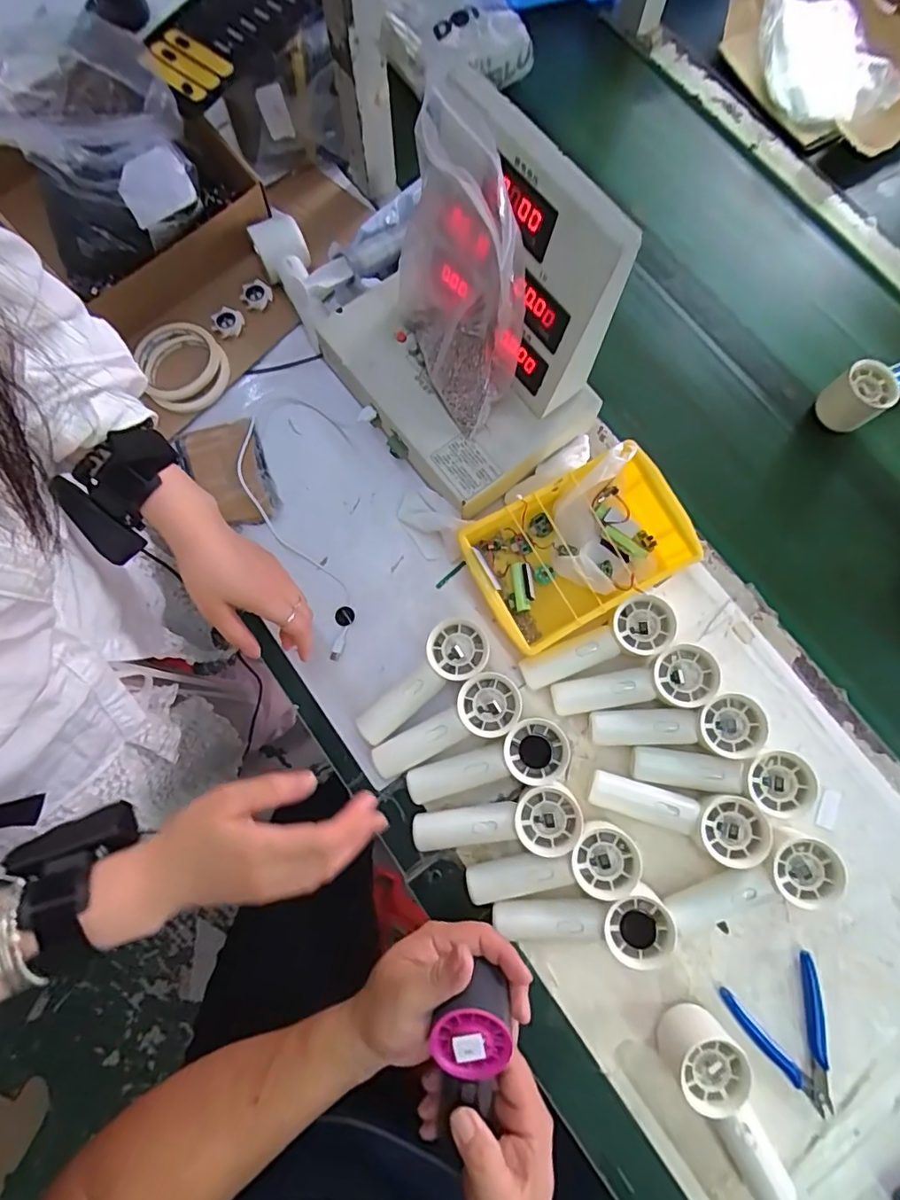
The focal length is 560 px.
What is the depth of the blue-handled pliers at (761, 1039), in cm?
48.7
